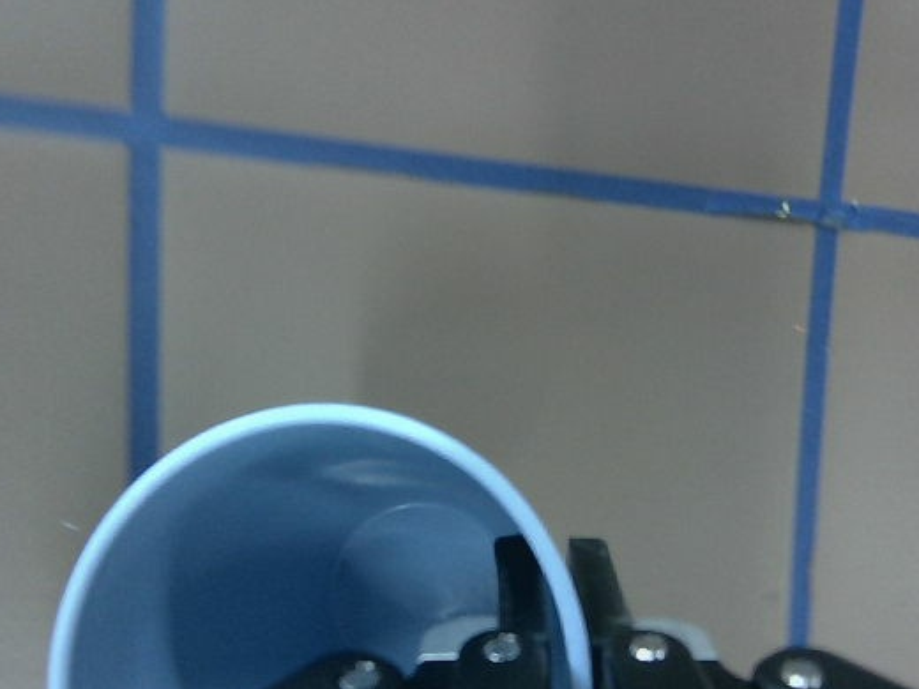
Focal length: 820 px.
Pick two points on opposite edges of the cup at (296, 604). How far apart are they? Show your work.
Actual size ≈ 9.1 cm
Opposite edges: (63, 598), (582, 613)
Size in pixels = √((582 - 63)² + (613 - 598)²) = 519 px
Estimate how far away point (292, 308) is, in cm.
27.3
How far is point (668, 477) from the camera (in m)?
0.311
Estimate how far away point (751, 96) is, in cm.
30.7
